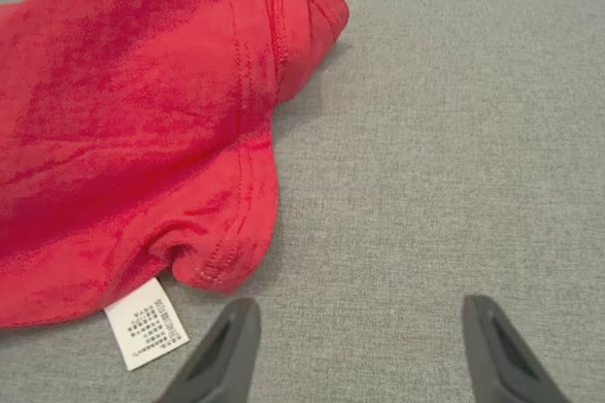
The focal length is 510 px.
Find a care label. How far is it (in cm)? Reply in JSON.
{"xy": [146, 324], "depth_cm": 20.8}
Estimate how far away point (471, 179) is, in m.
0.244
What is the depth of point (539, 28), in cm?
32.4
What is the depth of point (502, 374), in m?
0.085
